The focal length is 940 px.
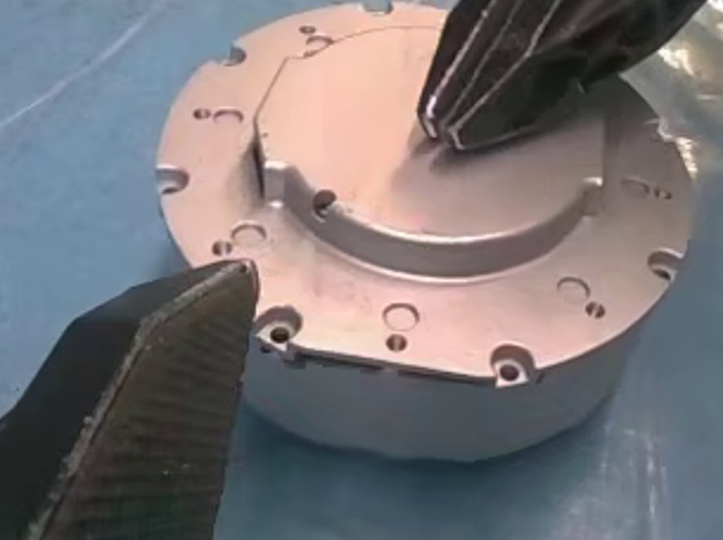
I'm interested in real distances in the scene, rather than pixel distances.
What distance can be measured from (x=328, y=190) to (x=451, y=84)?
0.084ft

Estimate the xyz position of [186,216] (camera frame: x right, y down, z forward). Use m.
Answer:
(-0.027, -0.009, 0.150)

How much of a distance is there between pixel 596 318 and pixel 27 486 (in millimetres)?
92

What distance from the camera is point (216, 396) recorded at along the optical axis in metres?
0.095

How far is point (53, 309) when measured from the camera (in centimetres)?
18.9

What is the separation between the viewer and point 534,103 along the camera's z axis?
0.146m

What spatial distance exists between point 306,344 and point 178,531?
0.051 metres

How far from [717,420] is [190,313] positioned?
12.2 cm

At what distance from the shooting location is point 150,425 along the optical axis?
0.261ft

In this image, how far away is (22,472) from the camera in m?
0.068

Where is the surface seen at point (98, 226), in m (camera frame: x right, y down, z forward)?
(-0.054, -0.010, 0.202)

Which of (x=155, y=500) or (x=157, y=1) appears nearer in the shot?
(x=155, y=500)

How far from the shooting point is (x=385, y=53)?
6.53 inches

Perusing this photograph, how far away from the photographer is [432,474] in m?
0.167

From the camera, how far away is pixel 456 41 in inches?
5.84

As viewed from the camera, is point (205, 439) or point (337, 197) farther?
point (337, 197)

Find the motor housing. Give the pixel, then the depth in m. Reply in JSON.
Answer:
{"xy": [430, 264], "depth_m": 0.140}

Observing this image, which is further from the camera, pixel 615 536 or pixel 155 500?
pixel 615 536
